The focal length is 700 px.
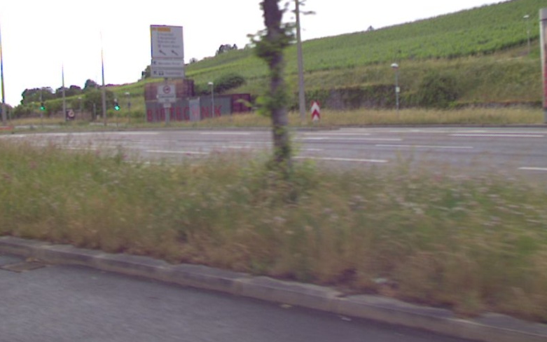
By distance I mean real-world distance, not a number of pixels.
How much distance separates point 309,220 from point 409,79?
60115mm

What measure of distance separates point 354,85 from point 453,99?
48.8ft

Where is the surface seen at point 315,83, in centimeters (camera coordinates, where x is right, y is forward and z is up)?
(461, 7683, 935)

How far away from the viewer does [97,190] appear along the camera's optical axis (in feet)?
33.4

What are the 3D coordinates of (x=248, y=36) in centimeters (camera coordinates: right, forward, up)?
(-30, 842, 160)

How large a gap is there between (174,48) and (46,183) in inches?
1134

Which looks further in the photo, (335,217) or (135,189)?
(135,189)

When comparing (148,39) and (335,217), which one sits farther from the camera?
(148,39)

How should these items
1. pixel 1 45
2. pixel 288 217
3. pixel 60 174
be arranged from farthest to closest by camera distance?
pixel 1 45, pixel 60 174, pixel 288 217

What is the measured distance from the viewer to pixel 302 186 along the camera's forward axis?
7.25 m

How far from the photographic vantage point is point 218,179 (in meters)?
10.6

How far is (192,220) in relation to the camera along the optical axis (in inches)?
294

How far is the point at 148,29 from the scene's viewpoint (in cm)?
3667

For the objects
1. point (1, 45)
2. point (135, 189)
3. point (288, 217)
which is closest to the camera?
point (288, 217)

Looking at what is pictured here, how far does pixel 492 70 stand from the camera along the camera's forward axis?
59826 millimetres

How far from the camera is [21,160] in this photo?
12.5 metres

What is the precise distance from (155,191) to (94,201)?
909 mm

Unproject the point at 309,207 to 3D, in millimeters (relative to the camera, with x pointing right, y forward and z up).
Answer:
(358, 7017, -342)

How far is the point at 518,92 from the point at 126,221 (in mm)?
50439

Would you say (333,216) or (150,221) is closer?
(333,216)

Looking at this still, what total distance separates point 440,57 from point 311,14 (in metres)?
72.9

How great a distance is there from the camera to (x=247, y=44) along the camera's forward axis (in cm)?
859

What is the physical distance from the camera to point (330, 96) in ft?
232
